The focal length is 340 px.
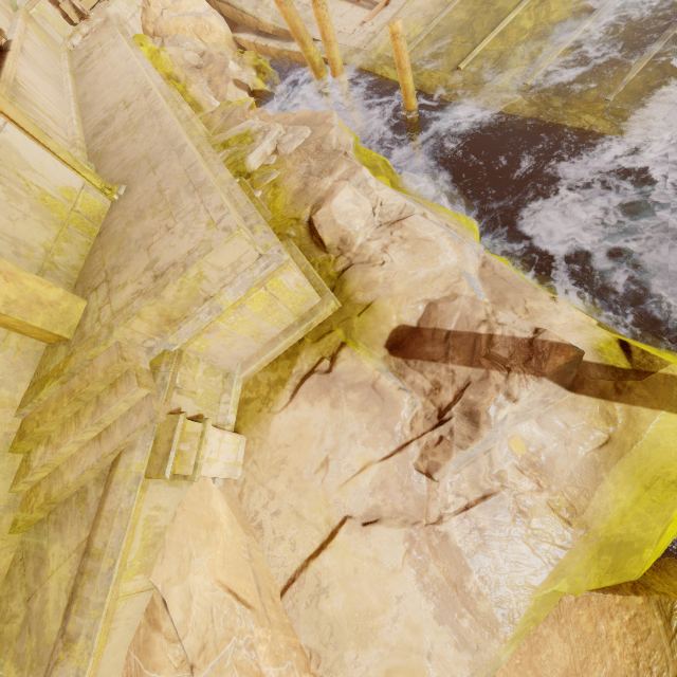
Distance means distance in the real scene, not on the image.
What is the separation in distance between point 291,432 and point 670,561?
3.97 metres

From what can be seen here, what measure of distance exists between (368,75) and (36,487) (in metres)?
10.3

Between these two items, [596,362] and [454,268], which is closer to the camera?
[596,362]

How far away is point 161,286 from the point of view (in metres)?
3.33

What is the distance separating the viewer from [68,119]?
6.64 meters

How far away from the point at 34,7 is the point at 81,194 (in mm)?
11346

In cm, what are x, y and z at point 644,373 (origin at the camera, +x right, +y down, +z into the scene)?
(308, 36, 340)

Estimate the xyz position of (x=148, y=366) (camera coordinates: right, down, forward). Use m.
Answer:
(-2.00, 0.30, 3.57)

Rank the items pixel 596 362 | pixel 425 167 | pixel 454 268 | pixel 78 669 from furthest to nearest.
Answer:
pixel 425 167 > pixel 454 268 > pixel 596 362 > pixel 78 669

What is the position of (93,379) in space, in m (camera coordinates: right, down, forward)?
(-2.38, 0.40, 3.29)

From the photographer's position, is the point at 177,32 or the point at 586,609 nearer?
the point at 586,609

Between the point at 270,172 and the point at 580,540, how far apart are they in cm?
655

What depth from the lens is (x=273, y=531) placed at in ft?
11.7

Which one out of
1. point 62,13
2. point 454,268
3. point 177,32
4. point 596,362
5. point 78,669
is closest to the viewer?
point 78,669

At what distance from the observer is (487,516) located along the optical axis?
3209mm

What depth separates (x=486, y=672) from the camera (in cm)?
290

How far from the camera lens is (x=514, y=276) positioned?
444 cm

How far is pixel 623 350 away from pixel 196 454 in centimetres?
457

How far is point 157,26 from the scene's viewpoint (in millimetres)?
11477

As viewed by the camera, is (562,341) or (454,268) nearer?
(562,341)

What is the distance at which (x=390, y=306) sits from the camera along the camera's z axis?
13.4 feet

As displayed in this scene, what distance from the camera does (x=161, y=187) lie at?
422cm

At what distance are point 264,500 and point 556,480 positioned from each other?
296 centimetres
